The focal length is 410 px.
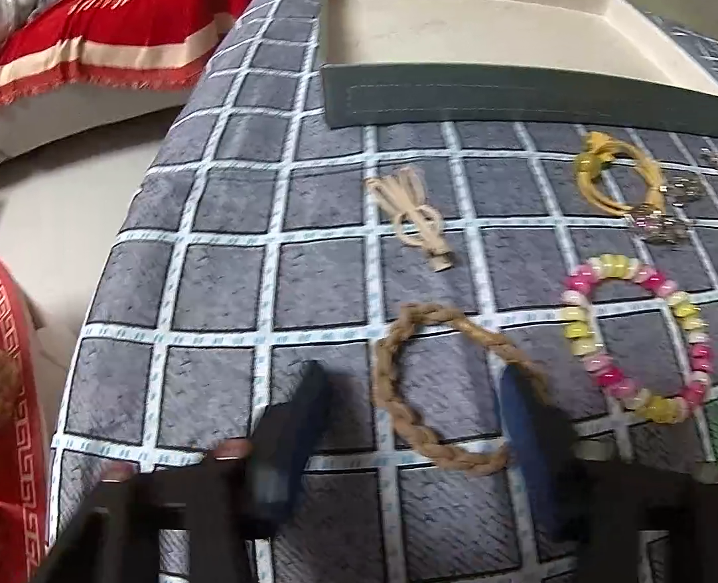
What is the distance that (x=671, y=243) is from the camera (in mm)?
147

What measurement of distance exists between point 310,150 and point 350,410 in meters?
0.12

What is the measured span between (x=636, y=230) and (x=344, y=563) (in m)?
0.17

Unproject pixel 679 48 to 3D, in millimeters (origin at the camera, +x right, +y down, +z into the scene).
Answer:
(257, -200, 214)

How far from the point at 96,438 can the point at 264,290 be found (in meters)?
0.08

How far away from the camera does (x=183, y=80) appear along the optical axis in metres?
0.73

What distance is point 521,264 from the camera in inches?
5.70

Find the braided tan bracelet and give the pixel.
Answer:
(449,390)

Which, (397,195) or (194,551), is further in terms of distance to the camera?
(397,195)

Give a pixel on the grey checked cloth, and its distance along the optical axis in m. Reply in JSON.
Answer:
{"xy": [250, 291], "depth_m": 0.147}

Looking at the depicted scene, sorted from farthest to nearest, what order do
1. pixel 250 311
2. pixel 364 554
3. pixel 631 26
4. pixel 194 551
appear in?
pixel 631 26, pixel 250 311, pixel 364 554, pixel 194 551

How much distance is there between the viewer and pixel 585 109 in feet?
0.59

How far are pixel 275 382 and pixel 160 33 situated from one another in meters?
0.88

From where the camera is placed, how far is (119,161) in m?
1.00

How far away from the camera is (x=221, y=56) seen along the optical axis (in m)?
0.24

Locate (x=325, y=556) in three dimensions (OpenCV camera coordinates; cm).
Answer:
(-1.2, 7.7, 10.1)

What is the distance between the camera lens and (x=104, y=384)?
12.4 cm

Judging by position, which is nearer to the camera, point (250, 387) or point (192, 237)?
point (250, 387)

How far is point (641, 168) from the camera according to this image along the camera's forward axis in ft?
0.56
